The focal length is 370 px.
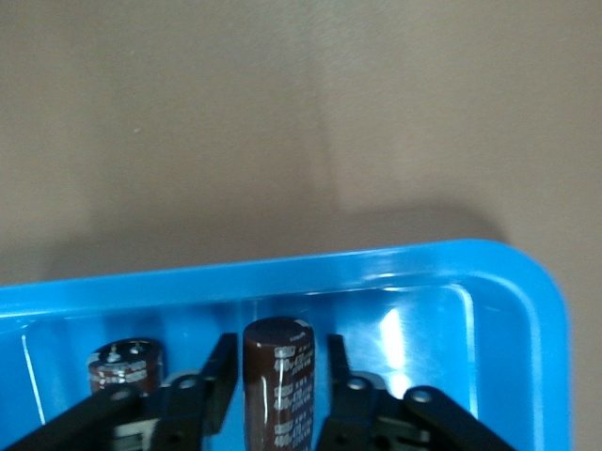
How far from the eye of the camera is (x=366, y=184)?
158 millimetres

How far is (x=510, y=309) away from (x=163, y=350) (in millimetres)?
153

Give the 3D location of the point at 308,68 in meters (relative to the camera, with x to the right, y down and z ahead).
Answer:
(0.002, -0.068, 0.152)

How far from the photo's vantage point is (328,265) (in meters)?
0.128

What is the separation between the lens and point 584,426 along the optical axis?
6.68 inches

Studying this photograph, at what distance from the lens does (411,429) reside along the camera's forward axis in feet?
0.339

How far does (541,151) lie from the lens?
0.152 meters

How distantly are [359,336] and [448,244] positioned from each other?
6.6 centimetres

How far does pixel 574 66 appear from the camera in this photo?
0.146 m

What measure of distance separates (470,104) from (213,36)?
11.1 centimetres

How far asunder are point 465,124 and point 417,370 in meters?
0.111

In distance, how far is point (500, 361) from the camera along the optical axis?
0.152 metres

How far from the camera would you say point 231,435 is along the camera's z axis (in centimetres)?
17.7

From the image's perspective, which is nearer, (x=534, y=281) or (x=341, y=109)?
(x=534, y=281)

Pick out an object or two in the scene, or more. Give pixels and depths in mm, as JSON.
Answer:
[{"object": "brown cylindrical capacitor", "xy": [278, 380], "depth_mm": 134}]

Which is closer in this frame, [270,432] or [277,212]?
[270,432]

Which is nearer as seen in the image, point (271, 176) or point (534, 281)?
point (534, 281)

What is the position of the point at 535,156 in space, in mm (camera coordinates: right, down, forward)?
(97, -31, 152)
